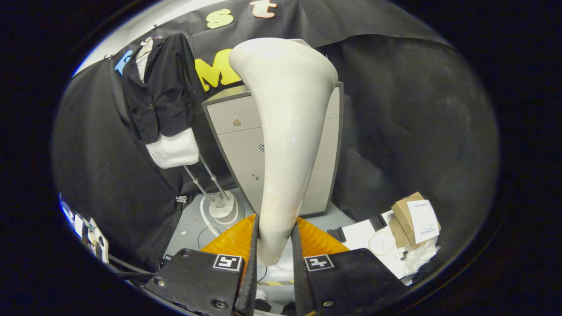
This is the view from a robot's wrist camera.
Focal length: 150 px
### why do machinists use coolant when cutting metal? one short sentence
It carries away heat and reduces friction so the tool lasts longer and the cut is cleaner.

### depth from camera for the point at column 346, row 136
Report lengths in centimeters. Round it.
around 90 centimeters

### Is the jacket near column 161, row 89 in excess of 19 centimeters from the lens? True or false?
true

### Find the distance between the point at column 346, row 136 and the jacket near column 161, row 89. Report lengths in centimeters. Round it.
around 108 centimeters

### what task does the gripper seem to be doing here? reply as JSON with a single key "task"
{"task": "gripping a long object by its narrow end"}

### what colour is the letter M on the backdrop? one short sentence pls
The letter M is yellow.

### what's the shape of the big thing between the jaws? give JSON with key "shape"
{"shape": "long and tapered, flaring wide at the top"}

